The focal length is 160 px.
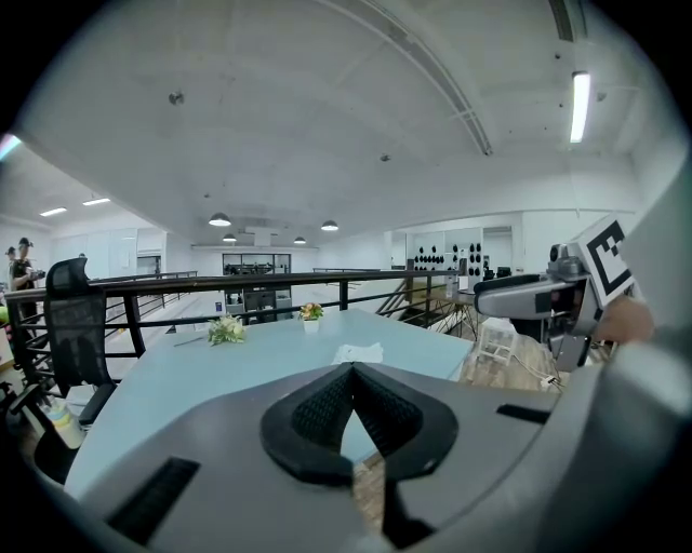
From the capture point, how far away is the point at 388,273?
1.529m

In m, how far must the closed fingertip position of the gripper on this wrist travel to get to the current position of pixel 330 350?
0.499

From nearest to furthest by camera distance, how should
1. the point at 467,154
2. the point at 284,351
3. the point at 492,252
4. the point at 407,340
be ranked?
the point at 284,351
the point at 407,340
the point at 467,154
the point at 492,252

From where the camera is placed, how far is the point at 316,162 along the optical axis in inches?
123.52

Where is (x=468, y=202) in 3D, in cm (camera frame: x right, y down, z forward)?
(239.4, -152.6, 263.4)

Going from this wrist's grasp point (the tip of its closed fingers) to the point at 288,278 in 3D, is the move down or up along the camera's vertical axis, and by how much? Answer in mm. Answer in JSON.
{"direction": "up", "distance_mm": 59}

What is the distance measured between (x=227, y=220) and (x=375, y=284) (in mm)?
3631

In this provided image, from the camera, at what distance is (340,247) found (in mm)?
5925

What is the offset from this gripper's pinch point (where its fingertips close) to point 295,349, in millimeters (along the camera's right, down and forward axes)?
(-199, 204, 445)

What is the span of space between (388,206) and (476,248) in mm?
2867

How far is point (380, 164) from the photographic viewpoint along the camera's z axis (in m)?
3.246

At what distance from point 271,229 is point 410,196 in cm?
477.9

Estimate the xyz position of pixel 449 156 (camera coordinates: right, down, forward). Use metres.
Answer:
(2.161, -2.638, 2.664)

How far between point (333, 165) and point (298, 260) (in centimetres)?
416.8

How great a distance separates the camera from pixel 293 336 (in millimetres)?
672

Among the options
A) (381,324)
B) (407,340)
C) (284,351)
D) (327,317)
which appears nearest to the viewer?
(284,351)

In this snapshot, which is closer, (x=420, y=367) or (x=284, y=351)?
(x=420, y=367)

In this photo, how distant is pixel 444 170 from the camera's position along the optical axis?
2.808m

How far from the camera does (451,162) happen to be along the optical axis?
267.8cm

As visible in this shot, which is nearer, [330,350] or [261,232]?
[330,350]

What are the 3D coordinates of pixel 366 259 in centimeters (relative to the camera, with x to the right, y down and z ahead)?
(57.6, -62.1, 517.0)

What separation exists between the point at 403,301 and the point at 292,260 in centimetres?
466.6

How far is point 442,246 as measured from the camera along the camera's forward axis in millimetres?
4790

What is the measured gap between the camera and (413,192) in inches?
133.67

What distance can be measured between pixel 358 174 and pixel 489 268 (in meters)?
4.693

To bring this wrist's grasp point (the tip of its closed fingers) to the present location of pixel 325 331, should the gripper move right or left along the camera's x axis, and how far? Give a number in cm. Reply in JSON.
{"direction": "left", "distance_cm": 11.1}

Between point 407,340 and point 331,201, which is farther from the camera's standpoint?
point 331,201
